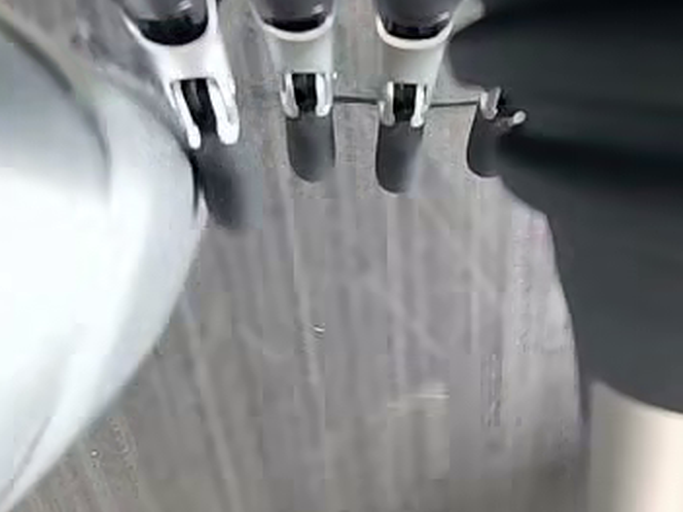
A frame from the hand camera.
The estimated depth of the spot at pixel (106, 444) from the camera is 743 mm.
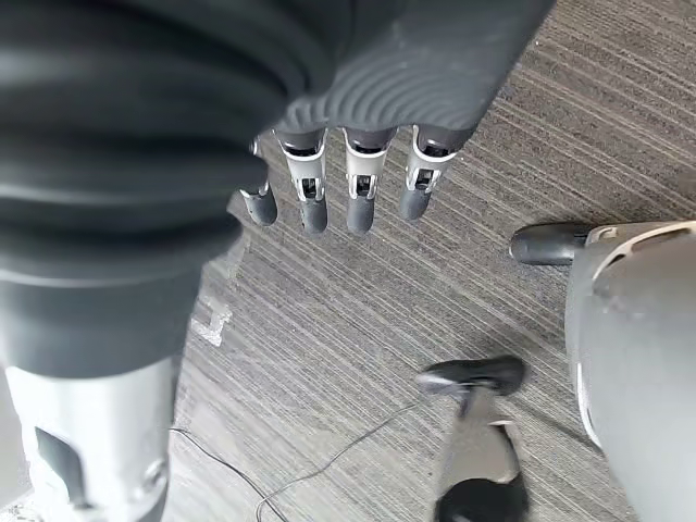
The estimated depth of the spot at pixel (256, 131) from the camera is 70 mm.
